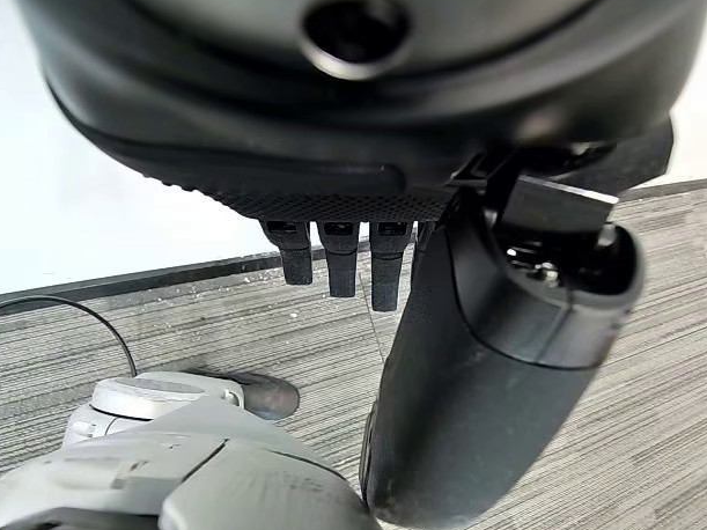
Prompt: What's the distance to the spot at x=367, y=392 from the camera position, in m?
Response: 0.580

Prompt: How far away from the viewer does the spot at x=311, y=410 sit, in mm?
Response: 552

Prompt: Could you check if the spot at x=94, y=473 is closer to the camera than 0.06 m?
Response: No

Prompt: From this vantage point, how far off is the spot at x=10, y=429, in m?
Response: 0.461

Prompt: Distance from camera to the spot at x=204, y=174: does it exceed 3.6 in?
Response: No

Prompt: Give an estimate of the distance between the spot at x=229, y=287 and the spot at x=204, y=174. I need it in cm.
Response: 52.3

